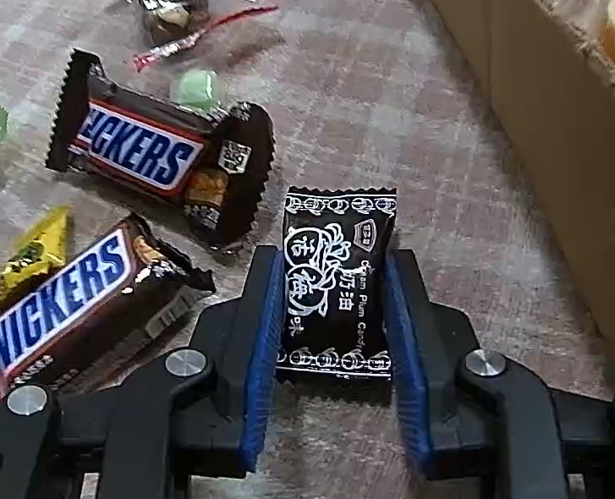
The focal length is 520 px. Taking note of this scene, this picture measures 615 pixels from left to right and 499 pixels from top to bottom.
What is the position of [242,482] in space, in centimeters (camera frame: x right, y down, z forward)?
(-1.6, 5.8, 11.8)

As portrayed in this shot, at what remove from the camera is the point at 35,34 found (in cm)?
21.1

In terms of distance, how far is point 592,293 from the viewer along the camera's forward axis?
0.385ft

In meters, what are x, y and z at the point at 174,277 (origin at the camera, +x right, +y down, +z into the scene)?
(-0.033, 0.008, 0.128)

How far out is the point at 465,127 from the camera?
15.4 centimetres

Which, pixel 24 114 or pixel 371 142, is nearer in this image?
pixel 371 142

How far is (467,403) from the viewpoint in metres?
0.079

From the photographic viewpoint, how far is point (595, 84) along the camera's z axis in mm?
83

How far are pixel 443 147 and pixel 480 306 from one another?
0.169 feet

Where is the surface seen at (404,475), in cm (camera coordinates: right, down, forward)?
(2.2, 5.5, 11.5)

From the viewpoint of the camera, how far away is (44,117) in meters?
0.184

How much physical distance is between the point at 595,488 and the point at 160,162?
0.424 feet

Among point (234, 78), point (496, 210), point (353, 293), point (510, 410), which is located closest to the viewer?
point (510, 410)

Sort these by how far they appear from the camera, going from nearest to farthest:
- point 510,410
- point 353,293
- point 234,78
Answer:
1. point 510,410
2. point 353,293
3. point 234,78

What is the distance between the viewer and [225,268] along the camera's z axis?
0.476 ft

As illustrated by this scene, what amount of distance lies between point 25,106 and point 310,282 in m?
0.150

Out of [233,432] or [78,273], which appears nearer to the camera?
[233,432]

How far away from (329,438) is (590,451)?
66 millimetres

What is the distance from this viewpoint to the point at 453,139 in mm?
153

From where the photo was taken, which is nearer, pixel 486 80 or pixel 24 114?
pixel 486 80

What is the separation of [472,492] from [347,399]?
0.039 meters

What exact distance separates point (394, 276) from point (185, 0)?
132 mm

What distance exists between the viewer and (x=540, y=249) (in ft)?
0.437
